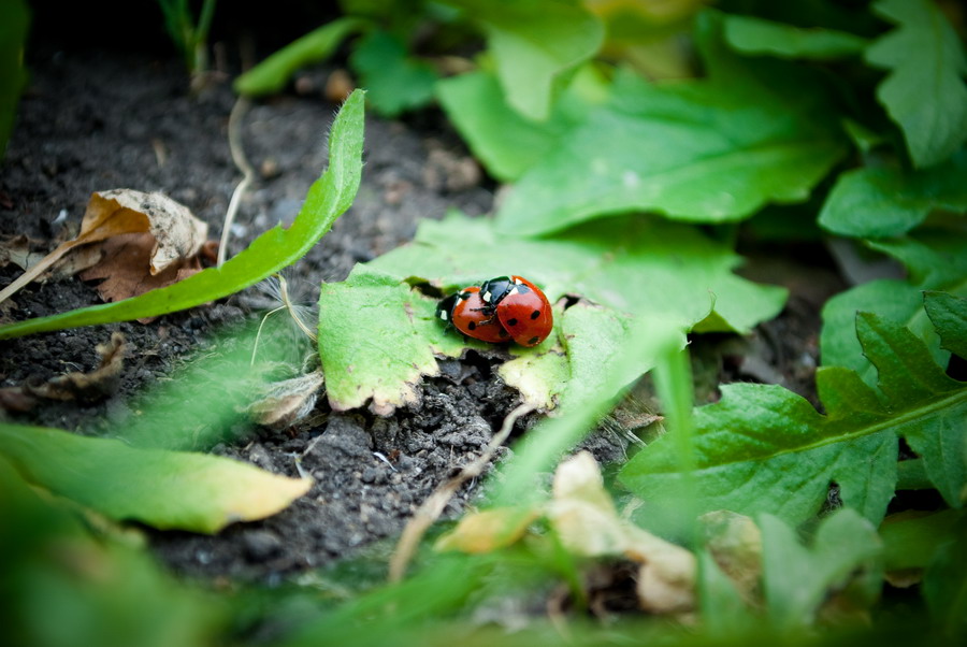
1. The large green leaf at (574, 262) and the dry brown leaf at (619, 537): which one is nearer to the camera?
the dry brown leaf
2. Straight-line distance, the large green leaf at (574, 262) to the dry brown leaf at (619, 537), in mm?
35 mm
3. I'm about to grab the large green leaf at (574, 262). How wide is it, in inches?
0.6 in
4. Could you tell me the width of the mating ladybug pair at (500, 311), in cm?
0.6 cm
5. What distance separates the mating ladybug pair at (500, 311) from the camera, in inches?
3.0 in
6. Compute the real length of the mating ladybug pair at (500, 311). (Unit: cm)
1.0 cm
